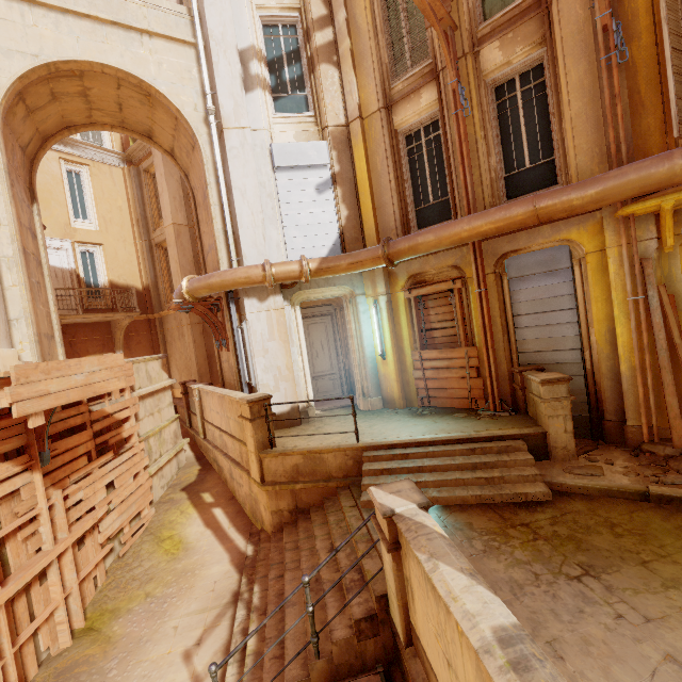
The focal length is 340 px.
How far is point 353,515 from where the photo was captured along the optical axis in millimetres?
5887

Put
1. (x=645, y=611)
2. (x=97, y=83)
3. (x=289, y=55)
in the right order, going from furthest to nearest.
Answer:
(x=289, y=55)
(x=97, y=83)
(x=645, y=611)

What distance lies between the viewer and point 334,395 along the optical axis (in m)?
12.2

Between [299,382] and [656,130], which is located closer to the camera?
[656,130]

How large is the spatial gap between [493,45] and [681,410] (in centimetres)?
804

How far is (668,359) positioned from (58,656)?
1108 centimetres

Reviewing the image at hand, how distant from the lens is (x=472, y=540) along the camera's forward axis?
15.1 ft

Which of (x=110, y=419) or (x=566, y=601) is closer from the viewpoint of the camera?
(x=566, y=601)

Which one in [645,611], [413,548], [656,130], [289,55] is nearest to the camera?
[413,548]

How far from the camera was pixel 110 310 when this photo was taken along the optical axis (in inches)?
660

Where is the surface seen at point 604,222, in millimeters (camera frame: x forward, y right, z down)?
(6070, 4695, -2115)

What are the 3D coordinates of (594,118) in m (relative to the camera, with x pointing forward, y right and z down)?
(6.21, 4.61, -4.05)

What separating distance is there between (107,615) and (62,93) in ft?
38.2

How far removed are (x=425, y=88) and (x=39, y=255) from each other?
10832 millimetres

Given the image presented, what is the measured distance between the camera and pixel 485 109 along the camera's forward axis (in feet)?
24.5

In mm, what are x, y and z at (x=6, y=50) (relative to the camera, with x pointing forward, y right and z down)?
(7125, -6980, -6067)

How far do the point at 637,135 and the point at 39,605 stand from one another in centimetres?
1272

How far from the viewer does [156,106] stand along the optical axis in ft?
29.9

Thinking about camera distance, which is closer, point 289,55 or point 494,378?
point 494,378

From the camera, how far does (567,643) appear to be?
3.06m

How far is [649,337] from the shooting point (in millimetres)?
5875

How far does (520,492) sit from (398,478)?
1.95 meters

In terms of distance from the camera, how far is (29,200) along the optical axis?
353 inches
